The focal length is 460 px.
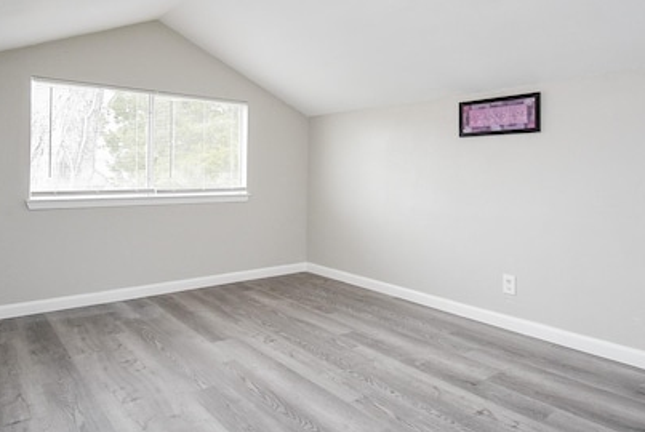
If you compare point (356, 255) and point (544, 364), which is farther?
point (356, 255)

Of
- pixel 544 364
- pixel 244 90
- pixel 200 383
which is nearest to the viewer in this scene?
pixel 200 383

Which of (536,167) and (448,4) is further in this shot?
(536,167)

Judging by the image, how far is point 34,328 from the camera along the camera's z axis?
3.27 m

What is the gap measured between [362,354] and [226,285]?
1997 millimetres

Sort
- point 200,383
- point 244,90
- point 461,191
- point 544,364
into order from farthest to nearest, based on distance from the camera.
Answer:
point 244,90 → point 461,191 → point 544,364 → point 200,383

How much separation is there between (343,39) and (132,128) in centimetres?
204

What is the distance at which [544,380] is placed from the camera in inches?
110

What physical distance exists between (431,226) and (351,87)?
1438 millimetres

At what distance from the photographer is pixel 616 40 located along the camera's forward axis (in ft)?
8.96

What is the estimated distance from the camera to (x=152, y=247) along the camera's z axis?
13.7ft

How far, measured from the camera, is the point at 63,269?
3.70 metres

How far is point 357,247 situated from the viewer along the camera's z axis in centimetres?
477

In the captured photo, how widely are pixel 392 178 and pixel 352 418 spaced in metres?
2.52

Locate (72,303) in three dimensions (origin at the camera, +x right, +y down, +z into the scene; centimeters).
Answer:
(-207, 71, 375)

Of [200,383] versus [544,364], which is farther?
[544,364]

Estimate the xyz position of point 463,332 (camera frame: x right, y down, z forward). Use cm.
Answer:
(100, 82, 354)

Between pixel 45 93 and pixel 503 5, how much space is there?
3434 mm

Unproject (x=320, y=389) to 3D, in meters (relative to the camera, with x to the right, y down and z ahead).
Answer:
(-0.02, 0.91, 2.55)

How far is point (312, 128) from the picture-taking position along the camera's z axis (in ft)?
17.1

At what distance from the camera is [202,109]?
4.46 metres

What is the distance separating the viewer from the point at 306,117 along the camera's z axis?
523cm

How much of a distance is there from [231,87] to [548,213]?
3.06m
